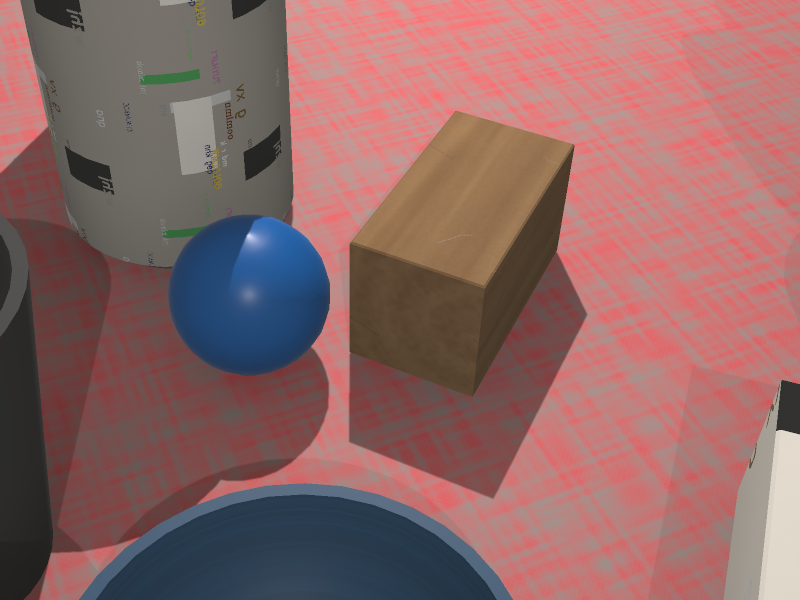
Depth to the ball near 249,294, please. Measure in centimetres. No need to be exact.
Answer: 27
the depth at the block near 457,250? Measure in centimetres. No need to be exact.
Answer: 28
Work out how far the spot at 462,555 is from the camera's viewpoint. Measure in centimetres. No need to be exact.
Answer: 23
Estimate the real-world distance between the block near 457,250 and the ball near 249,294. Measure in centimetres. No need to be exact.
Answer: 5
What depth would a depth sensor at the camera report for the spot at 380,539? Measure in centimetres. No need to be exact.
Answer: 24
